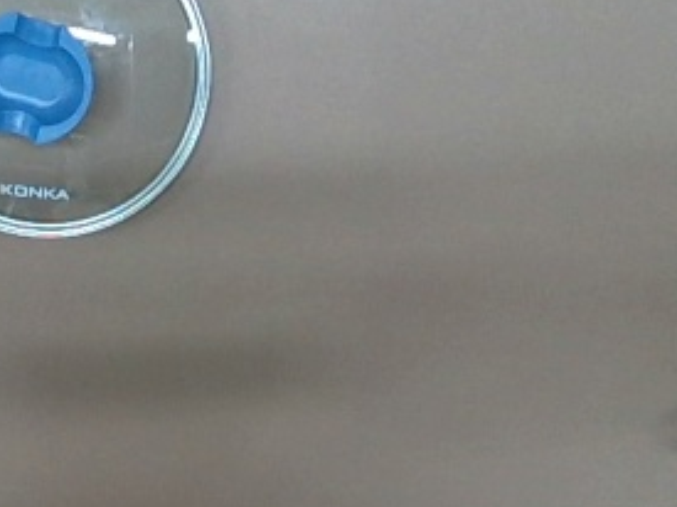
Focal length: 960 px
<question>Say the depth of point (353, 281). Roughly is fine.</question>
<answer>Around 53 cm.</answer>
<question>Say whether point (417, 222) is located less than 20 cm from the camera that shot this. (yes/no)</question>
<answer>No.</answer>
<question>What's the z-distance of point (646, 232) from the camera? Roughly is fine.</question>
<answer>Around 56 cm.</answer>
